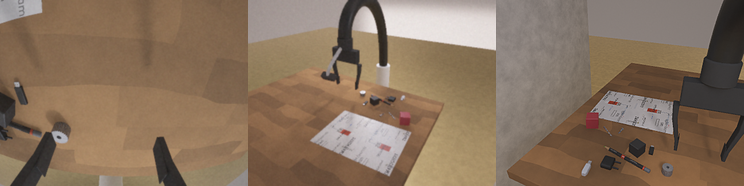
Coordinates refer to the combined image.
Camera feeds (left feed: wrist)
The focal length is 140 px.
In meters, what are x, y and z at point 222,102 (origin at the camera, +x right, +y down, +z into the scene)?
(0.149, 0.013, 0.175)

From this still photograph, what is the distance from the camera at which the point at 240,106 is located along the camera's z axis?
18.4cm

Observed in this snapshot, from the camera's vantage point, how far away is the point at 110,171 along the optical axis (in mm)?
256

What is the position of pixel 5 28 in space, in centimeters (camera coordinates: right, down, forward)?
(-12.9, -7.2, 10.3)

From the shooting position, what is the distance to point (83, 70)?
139mm

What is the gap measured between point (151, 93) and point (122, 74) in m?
0.04

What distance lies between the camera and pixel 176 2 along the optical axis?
0.11 m

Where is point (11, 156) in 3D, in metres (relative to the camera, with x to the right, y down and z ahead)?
(-0.269, 0.155, 0.235)

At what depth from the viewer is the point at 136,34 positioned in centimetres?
12.4

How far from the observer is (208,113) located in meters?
0.18

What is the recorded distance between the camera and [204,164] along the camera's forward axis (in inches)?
11.12

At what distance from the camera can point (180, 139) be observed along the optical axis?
0.21 meters

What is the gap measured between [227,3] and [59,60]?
19.7 cm

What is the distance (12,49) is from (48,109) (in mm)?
90

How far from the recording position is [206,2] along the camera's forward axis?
0.11m

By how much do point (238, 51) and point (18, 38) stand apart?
0.865 feet
